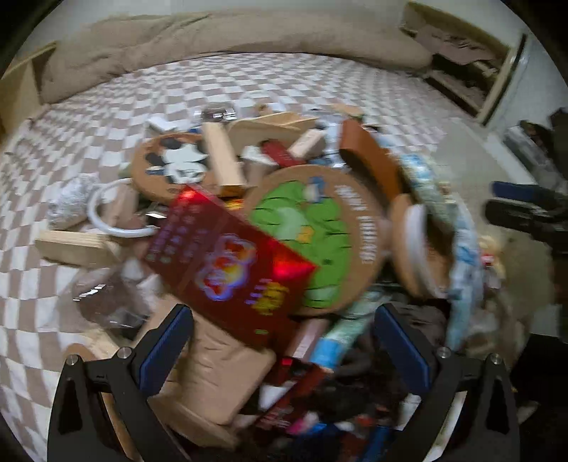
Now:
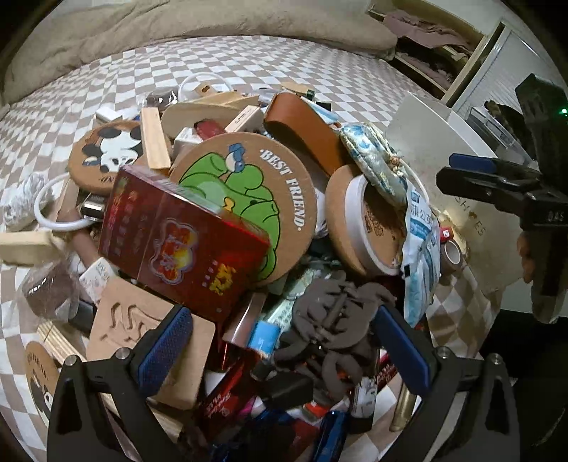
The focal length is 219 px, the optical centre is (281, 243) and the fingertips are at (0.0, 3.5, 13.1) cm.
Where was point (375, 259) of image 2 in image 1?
[429, 285]
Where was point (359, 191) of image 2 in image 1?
[418, 220]
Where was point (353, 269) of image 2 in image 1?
[413, 293]
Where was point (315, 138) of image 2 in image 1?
[380, 167]
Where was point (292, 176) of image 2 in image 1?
[366, 212]
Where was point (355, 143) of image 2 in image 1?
[415, 173]
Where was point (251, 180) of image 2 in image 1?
[329, 212]
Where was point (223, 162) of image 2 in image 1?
[302, 191]
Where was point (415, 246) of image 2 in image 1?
[462, 271]
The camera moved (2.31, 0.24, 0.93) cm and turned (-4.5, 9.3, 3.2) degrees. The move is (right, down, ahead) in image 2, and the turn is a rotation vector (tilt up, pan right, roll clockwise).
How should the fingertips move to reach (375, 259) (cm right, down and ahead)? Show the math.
Match in image 1: (429, 285)
Lens distortion: too large to triangulate
Depth ≈ 14.0 cm
Right of the camera ≈ 6.4 cm
Down from the camera ≈ 1.1 cm
From the fingertips = (right, down, depth) − fingertips = (6.4, 1.1, 14.0) − (0.0, 3.5, 13.1) = (6.4, -2.4, 0.9) cm
If I closed now, would that point be between the fingertips? no
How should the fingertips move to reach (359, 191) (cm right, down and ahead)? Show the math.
Match in image 1: (418, 220)
Lens distortion: too large to triangulate
Depth ≈ 14.3 cm
Right of the camera ≈ 5.4 cm
Down from the camera ≈ -3.7 cm
From the fingertips = (right, down, depth) − fingertips = (5.4, -3.7, 14.3) − (0.0, 3.5, 13.1) = (5.4, -7.2, 1.2) cm
If I closed now, would that point be between the fingertips? no
